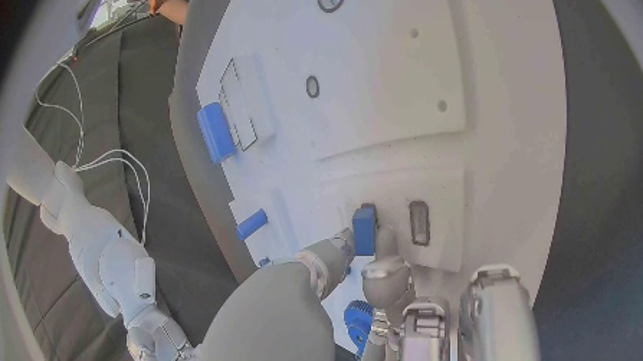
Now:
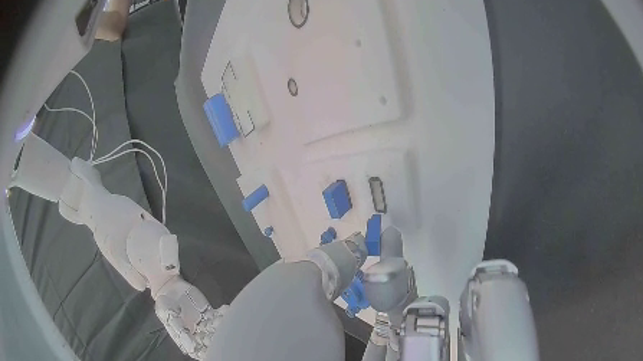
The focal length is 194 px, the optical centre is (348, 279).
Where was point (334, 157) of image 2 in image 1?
[362, 175]
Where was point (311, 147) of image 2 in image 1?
[329, 163]
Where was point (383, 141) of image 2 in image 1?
[431, 158]
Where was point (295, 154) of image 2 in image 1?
[305, 173]
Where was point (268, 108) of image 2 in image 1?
[274, 117]
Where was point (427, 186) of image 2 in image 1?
[483, 214]
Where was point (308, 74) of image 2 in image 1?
[337, 69]
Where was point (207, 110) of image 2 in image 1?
[201, 120]
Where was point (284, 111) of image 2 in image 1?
[296, 118]
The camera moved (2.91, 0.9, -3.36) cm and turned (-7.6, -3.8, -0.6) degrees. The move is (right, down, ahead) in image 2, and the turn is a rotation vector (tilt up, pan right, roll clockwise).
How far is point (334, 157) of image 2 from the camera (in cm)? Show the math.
Match in image 1: (362, 175)
Lens distortion: too large to triangulate
Depth ≈ 14.7 cm
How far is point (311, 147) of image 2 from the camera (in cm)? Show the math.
Match in image 1: (329, 163)
Lens distortion: too large to triangulate
Depth ≈ 16.2 cm
